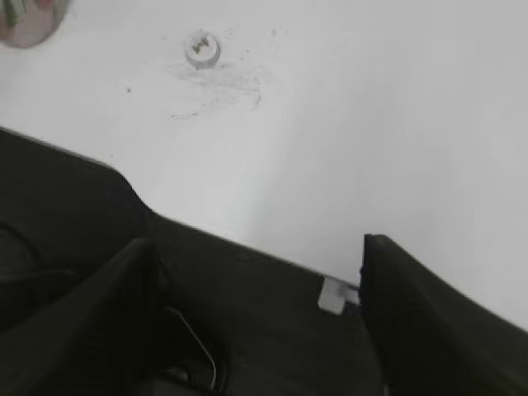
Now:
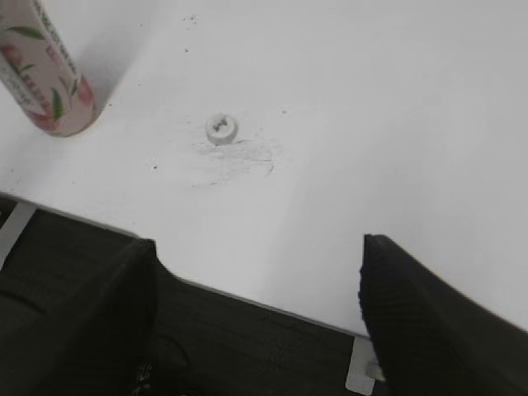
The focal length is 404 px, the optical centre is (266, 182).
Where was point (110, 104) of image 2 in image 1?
[74, 10]
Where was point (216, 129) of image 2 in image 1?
[196, 51]
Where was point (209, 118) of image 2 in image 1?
[188, 35]
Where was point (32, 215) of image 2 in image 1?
hidden
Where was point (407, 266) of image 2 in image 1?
on the gripper
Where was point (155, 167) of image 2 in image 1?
[128, 91]
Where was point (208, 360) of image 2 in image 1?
[188, 273]
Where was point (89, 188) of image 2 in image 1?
[53, 111]
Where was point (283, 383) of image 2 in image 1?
[259, 296]
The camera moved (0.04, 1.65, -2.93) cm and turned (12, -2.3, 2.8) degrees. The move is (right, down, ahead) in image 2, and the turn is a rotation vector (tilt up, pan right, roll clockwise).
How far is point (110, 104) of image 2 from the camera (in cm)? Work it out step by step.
Match in image 1: (74, 10)
Lens distortion: small
Without the rotation = (74, 10) rotated by (-12, 2.3, -2.8) degrees = (99, 113)
Parallax in x = 99 - 110 = -11 px
Pixels from centre = 99 - 266 = -167 px
Depth = (focal length * move right - pixels from centre * move ahead) / parallax = (404 * 0.04 - (-167) * (-2.93)) / (-11) = (16.16 - 489.31) / (-11) = -473.15 / (-11) = 43.0 cm
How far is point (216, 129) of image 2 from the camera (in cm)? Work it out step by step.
Match in image 1: (196, 51)
Lens distortion: small
Without the rotation = (196, 51) rotated by (-12, 2.3, -2.8) degrees = (211, 143)
Parallax in y = 143 - 129 = 14 px
Pixels from centre = 143 - 182 = -39 px
Depth = (focal length * move down - pixels from centre * move ahead) / parallax = (404 * 1.65 - (-39) * (-2.93)) / 14 = (666.6 - 114.27) / 14 = 552.33 / 14 = 39.5 cm
